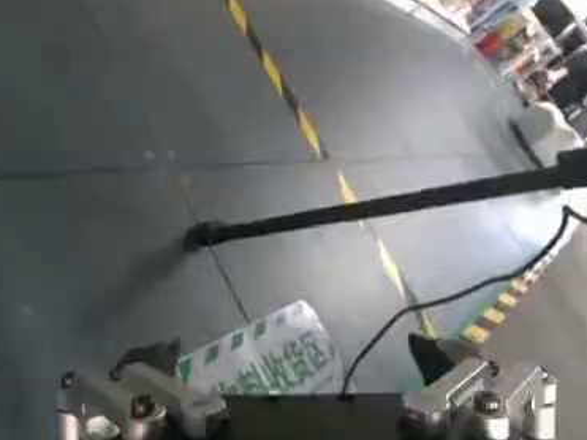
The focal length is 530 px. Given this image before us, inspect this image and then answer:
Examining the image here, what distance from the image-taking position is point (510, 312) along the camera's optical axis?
5.233 feet

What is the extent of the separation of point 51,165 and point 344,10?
1787mm

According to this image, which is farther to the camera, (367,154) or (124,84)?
(367,154)

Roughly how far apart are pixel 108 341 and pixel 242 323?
0.719 ft

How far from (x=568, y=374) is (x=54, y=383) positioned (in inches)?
65.29

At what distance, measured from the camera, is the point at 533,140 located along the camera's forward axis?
11.091ft

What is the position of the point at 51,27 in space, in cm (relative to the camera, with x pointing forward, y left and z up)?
(80.1, 37.8, 29.9)

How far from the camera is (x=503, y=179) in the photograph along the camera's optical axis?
0.52 m

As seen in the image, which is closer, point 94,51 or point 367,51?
point 94,51

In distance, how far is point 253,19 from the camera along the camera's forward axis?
55.81 inches

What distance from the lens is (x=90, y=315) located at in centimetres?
58.4

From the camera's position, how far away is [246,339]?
741 millimetres

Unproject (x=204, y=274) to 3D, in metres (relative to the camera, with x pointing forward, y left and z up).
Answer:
(0.751, 0.129, -0.078)

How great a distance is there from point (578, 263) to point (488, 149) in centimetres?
77.8

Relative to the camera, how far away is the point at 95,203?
2.224 ft

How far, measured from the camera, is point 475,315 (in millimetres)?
1387

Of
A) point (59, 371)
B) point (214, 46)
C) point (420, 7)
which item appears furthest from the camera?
point (420, 7)
